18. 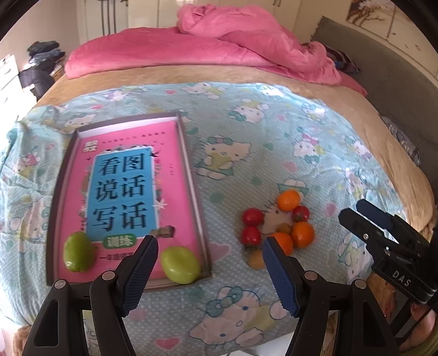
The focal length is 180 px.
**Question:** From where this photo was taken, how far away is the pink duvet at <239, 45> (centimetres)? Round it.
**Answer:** 66

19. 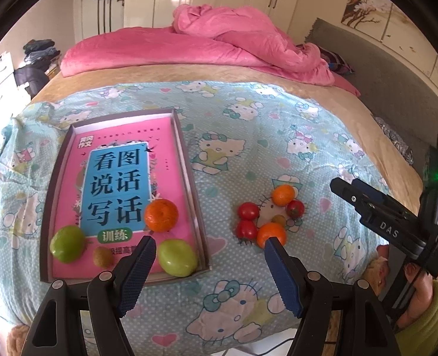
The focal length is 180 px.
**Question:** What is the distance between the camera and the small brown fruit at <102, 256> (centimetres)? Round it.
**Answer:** 16

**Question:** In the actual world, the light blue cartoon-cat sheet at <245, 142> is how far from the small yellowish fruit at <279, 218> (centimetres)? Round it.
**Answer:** 17

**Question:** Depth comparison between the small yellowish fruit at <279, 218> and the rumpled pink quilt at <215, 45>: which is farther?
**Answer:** rumpled pink quilt

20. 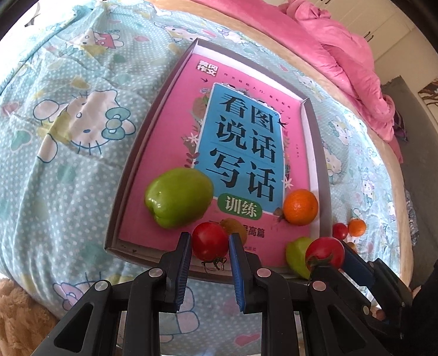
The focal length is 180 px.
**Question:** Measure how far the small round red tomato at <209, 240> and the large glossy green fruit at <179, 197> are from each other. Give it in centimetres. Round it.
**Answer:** 4

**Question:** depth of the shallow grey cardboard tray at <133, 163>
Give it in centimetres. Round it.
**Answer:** 13

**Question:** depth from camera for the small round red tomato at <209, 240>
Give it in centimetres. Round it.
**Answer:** 12

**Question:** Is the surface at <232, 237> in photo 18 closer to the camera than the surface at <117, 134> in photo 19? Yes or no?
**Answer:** yes

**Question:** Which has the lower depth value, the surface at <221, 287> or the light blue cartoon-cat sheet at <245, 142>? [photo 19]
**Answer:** surface at <221, 287>

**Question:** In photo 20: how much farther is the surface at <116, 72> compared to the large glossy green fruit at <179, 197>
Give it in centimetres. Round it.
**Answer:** 6

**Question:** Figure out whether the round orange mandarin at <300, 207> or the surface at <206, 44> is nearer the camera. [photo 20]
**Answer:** round orange mandarin at <300, 207>

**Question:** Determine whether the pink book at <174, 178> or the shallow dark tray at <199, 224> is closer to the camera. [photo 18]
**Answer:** shallow dark tray

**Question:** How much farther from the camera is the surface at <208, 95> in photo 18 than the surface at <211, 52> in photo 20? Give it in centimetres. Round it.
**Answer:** 22

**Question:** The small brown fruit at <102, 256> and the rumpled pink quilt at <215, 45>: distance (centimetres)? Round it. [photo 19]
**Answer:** 83

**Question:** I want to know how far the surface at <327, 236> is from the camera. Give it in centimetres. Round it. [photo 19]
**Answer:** 26

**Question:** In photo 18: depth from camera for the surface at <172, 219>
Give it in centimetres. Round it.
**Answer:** 24

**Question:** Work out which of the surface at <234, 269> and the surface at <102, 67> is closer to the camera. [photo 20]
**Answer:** surface at <234, 269>

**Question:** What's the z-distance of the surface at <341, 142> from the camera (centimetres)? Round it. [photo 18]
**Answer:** 45

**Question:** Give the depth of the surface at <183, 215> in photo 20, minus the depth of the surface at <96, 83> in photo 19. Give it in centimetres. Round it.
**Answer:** -32

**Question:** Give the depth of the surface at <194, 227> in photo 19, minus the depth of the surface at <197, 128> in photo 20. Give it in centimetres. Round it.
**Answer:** 4

